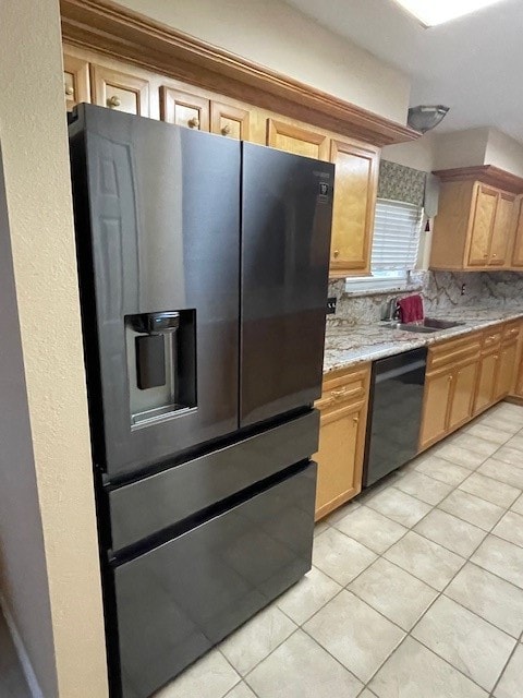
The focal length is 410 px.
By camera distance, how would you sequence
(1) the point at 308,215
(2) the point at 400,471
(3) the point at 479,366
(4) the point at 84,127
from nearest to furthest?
(4) the point at 84,127
(1) the point at 308,215
(2) the point at 400,471
(3) the point at 479,366

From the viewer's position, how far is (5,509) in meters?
1.34

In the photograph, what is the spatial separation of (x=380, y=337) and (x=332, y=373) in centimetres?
82

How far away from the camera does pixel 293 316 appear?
4.83 ft

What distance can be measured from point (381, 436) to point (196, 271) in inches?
68.6

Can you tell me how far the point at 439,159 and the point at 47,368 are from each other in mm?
3715

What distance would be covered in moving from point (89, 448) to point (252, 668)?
112 centimetres

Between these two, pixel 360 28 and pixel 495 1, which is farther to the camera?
pixel 360 28

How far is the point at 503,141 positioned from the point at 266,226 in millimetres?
3359

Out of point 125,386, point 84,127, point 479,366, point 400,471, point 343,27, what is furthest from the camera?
point 479,366

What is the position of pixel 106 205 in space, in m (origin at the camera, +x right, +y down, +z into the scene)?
(-0.36, -0.33, 0.95)

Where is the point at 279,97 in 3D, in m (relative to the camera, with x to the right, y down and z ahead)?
(0.08, -1.09, 1.76)

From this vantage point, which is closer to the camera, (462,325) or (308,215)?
(308,215)

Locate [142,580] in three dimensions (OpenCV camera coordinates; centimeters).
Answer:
(-36, 69, 122)

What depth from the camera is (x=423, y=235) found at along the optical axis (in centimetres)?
364

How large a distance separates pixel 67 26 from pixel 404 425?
8.24 ft

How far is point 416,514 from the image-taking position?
2.42 meters

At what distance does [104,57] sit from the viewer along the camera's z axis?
132 centimetres

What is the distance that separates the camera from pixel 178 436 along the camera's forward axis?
1.21 m

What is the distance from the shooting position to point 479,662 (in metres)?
1.54

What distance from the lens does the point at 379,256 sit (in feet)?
10.7

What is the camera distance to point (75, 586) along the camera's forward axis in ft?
3.50

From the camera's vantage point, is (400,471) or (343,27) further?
(400,471)
